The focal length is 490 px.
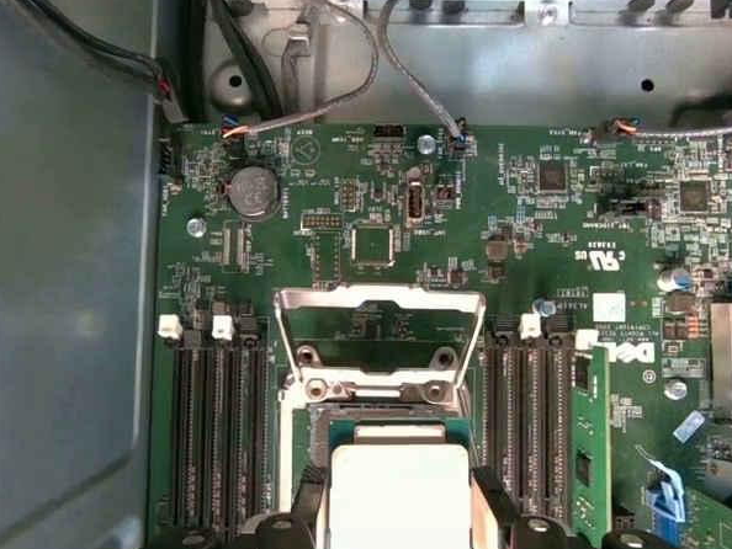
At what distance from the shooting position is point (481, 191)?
0.656ft

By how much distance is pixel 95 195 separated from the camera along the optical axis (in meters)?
0.16

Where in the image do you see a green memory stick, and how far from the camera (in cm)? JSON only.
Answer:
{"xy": [585, 433], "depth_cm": 17.5}

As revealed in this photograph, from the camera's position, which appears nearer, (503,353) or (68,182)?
(68,182)

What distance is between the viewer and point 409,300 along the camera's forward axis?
0.639 ft

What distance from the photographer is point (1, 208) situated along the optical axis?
0.399 ft

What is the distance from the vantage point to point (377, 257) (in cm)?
19.9

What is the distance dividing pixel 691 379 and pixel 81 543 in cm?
23.0

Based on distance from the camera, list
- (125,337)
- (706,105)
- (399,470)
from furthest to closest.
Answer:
(706,105) → (125,337) → (399,470)

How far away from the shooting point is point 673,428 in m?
0.19

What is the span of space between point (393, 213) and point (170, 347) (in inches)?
4.00

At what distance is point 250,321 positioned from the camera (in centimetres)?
18.8

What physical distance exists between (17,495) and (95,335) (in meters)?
0.05

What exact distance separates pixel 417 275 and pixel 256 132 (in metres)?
0.09

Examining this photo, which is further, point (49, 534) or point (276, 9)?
point (276, 9)

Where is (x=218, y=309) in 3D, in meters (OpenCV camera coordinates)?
(-0.059, 0.014, 0.197)

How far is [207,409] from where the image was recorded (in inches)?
7.63

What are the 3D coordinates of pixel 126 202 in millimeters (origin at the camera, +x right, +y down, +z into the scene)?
(-89, -27, 182)

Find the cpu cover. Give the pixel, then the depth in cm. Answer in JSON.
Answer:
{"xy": [381, 302], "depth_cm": 19.8}
